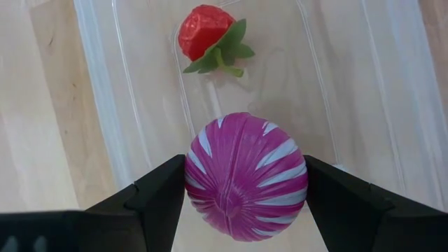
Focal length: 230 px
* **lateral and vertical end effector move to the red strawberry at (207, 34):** Left: 0.020 m; up: 0.061 m
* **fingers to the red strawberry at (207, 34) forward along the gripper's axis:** 0.026 m
